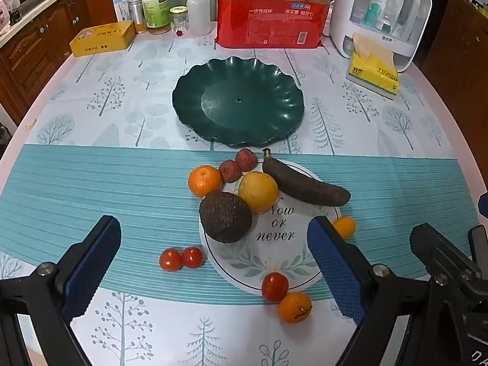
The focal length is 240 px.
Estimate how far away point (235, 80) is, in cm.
48.8
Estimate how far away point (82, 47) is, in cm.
58.7
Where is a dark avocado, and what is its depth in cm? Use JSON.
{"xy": [226, 216], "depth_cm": 26.8}
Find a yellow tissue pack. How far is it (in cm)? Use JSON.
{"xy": [374, 73], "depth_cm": 45.4}
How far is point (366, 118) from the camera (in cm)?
43.1
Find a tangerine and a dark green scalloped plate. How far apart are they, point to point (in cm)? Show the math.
Tangerine: at (204, 181), depth ≈ 31.9 cm
Dark green scalloped plate: at (197, 81), depth ≈ 47.8 cm
Gap in the image plane ≈ 18.0 cm
Depth gap = 47.8 − 31.9 = 15.9 cm
Straight-line distance = √(gap in the image plane² + depth gap²) = √(18.0² + 15.9²) = 24.0 cm
